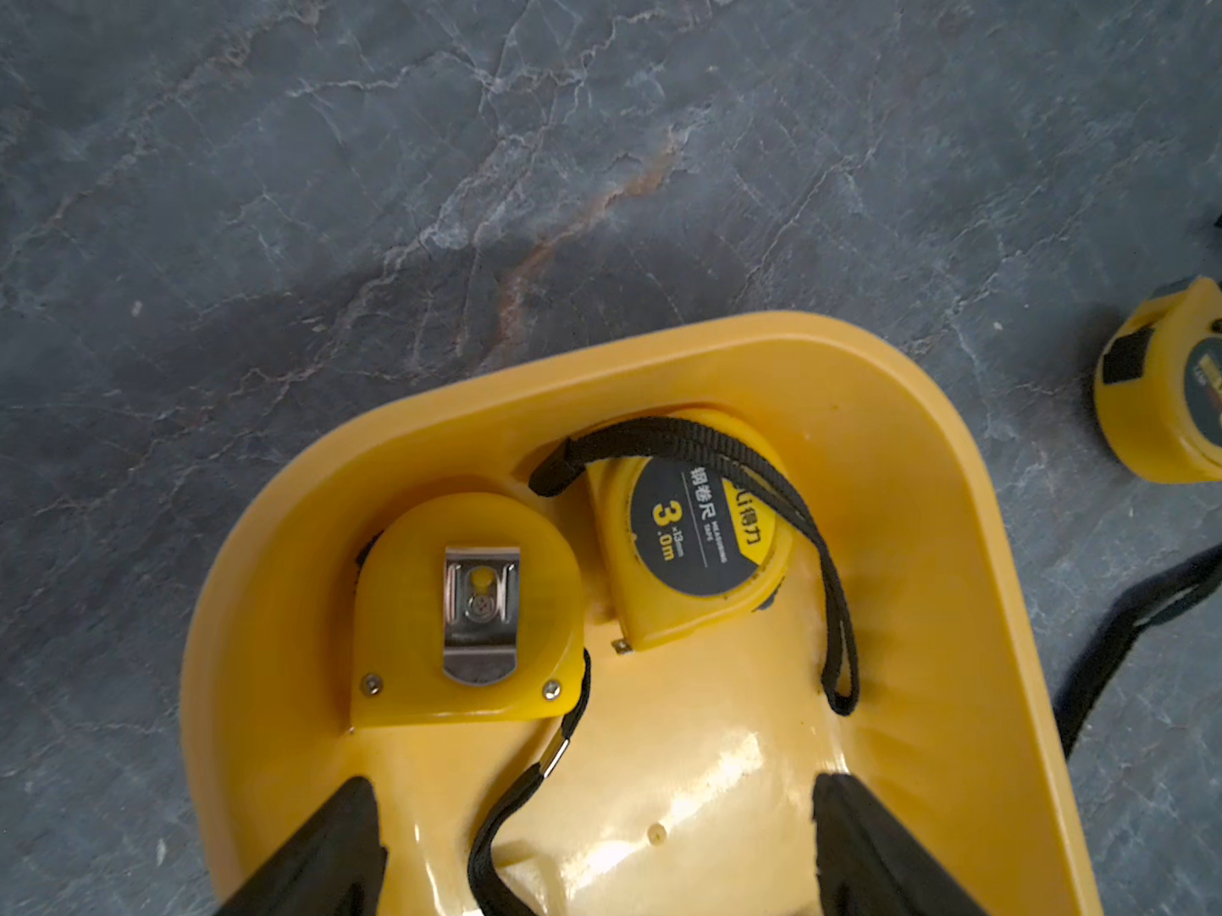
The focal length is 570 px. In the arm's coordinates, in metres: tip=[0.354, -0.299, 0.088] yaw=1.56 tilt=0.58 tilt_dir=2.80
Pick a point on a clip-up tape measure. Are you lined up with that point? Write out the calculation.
Clip-up tape measure: pixel (471, 609)
Going straight down, the gripper lands at: (549, 721)
Error right in the image ≈ -0.020 m
Error up in the image ≈ 0.028 m
Image right, in the arm's axes = (cos(yaw), sin(yaw)) = (cos(1.56), sin(1.56)) = (0.011, 1.000)
Image up, in the arm's axes = (-sin(yaw), cos(yaw)) = (-1.000, 0.011)
Move = error right · image right + error up · image up = -0.020 · (0.011, 1.000) + 0.028 · (-1.000, 0.011) = (-0.028, -0.020) m
Target = tip + move = (0.354, -0.299) + (-0.028, -0.020) = (0.326, -0.319) m
Length of the move = √((-0.028)² + (-0.020)²) = 0.034 m
Lined up (within 0.02 m)? 0.034 ≥ 0.02, so no
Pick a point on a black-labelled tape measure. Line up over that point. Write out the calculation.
Black-labelled tape measure: pixel (693, 526)
Going straight down, the gripper lands at: (549, 721)
Error right in the image ≈ 0.038 m
Error up in the image ≈ 0.046 m
Image right, in the arm's axes = (cos(yaw), sin(yaw)) = (cos(1.56), sin(1.56)) = (0.011, 1.000)
Image up, in the arm's axes = (-sin(yaw), cos(yaw)) = (-1.000, 0.011)
Move = error right · image right + error up · image up = 0.038 · (0.011, 1.000) + 0.046 · (-1.000, 0.011) = (-0.046, 0.039) m
Target = tip + move = (0.354, -0.299) + (-0.046, 0.039) = (0.308, -0.260) m
Length of the move = √((-0.046)² + 0.039²) = 0.060 m
Already lined up (within 0.02 m)? 0.060 ≥ 0.02, so no
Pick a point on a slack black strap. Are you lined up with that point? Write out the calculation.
Slack black strap: pixel (483, 866)
Going straight down, the gripper lands at: (549, 721)
Error right in the image ≈ -0.016 m
Error up in the image ≈ -0.042 m
Image right, in the arm's axes = (cos(yaw), sin(yaw)) = (cos(1.56), sin(1.56)) = (0.011, 1.000)
Image up, in the arm's axes = (-sin(yaw), cos(yaw)) = (-1.000, 0.011)
Move = error right · image right + error up · image up = -0.016 · (0.011, 1.000) + (-0.042) · (-1.000, 0.011) = (0.042, -0.016) m
Target = tip + move = (0.354, -0.299) + (0.042, -0.016) = (0.396, -0.315) m
Length of the move = √(0.042² + (-0.016)²) = 0.045 m
Lined up (within 0.02 m)? 0.045 ≥ 0.02, so no
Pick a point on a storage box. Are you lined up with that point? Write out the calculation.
Storage box: pixel (950, 493)
Going straight down, the gripper lands at: (549, 721)
Error right in the image ≈ 0.086 m
Error up in the image ≈ 0.053 m
Image right, in the arm's axes = (cos(yaw), sin(yaw)) = (cos(1.56), sin(1.56)) = (0.011, 1.000)
Image up, in the arm's axes = (-sin(yaw), cos(yaw)) = (-1.000, 0.011)
Move = error right · image right + error up · image up = 0.086 · (0.011, 1.000) + 0.053 · (-1.000, 0.011) = (-0.052, 0.087) m
Target = tip + move = (0.354, -0.299) + (-0.052, 0.087) = (0.302, -0.212) m
Length of the move = √((-0.052)² + 0.087²) = 0.101 m
Lined up (within 0.02 m)? 0.101 ≥ 0.02, so no
